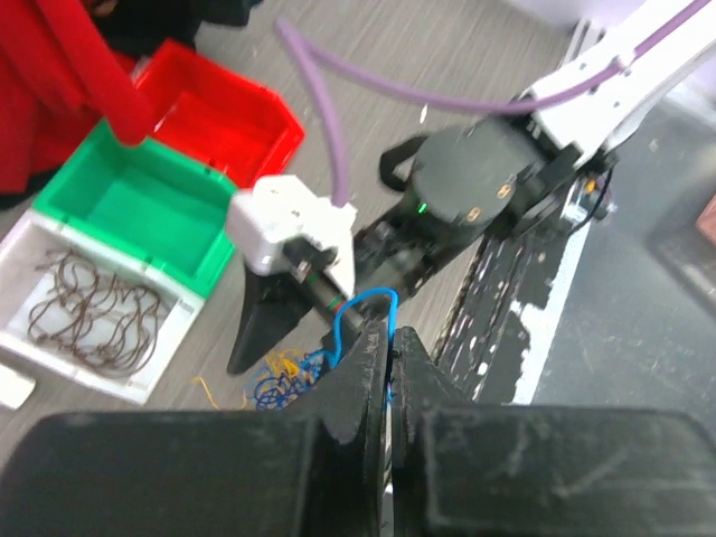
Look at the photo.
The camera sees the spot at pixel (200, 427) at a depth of 0.035 meters.
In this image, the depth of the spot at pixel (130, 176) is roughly 0.593 meters.
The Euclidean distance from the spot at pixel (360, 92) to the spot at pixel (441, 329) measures 0.349 meters.
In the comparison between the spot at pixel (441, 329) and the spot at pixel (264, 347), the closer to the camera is the spot at pixel (264, 347).
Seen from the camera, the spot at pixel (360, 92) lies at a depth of 0.681 meters.
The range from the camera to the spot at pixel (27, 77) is 0.405 meters.
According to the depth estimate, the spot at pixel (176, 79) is 0.607 meters from the camera.
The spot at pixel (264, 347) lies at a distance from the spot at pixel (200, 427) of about 0.347 meters.
